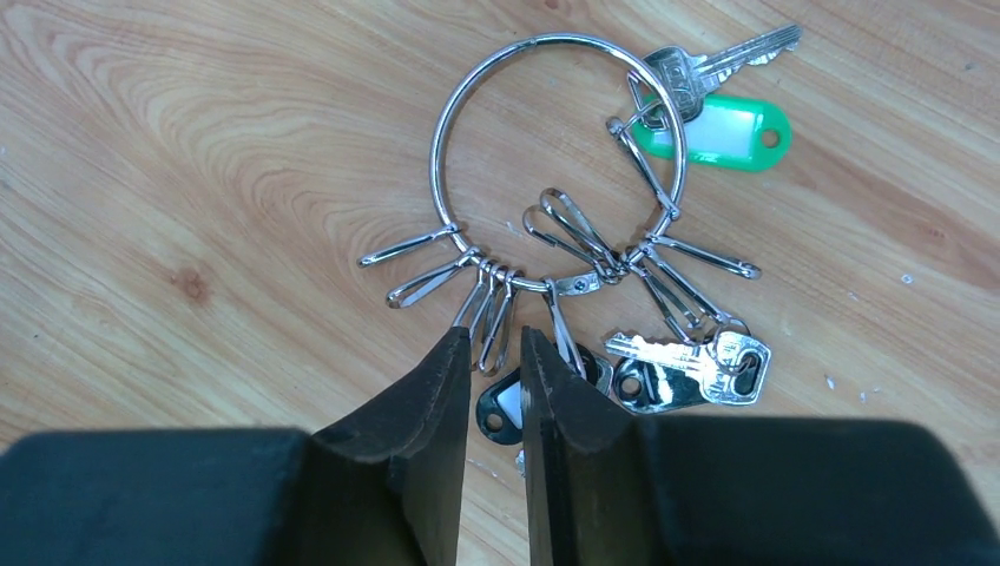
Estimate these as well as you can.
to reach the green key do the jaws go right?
yes

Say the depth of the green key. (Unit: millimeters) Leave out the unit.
159

